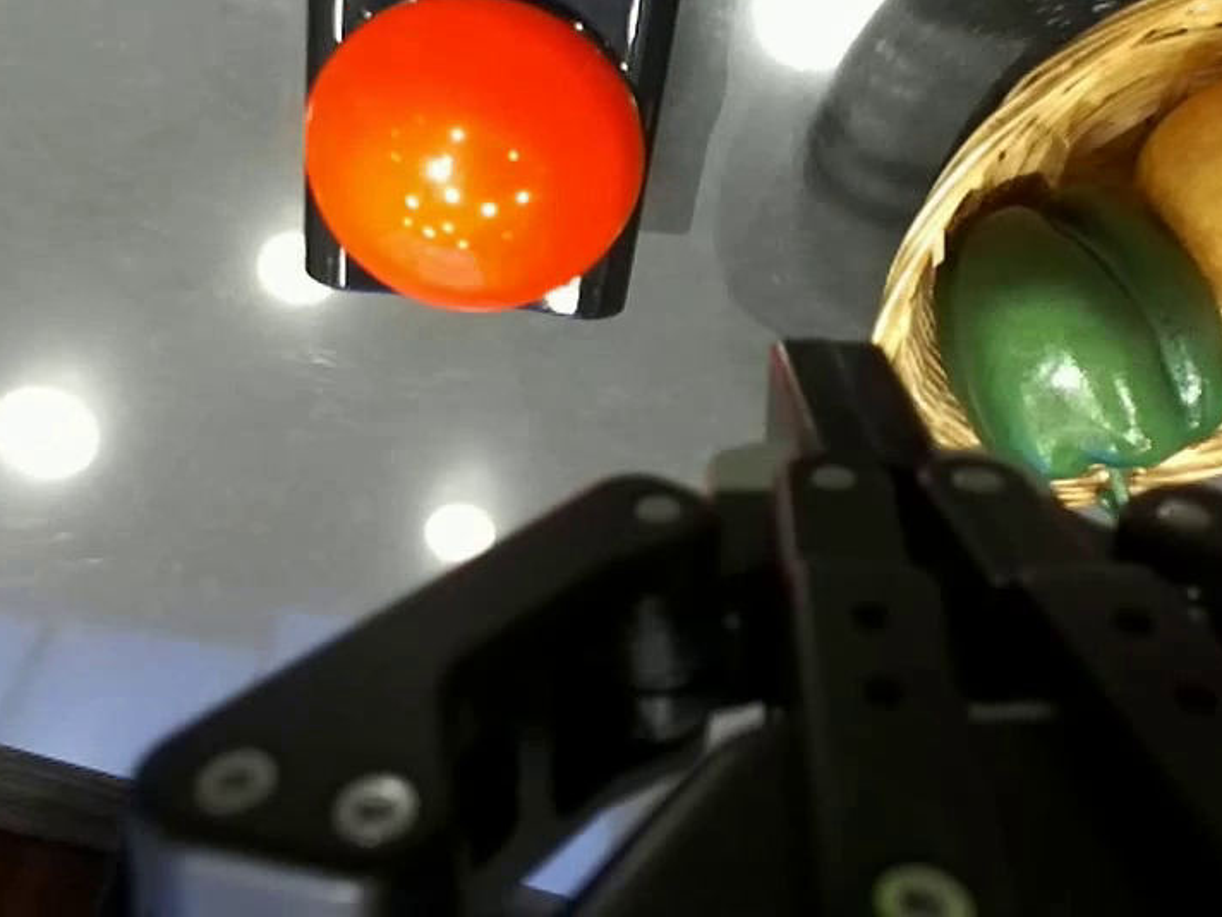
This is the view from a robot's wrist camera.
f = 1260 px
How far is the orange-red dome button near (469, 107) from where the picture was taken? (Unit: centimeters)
Relative to the camera, the orange-red dome button near (469, 107) sits at a depth of 30.4 cm.
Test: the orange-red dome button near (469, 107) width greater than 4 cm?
Yep.
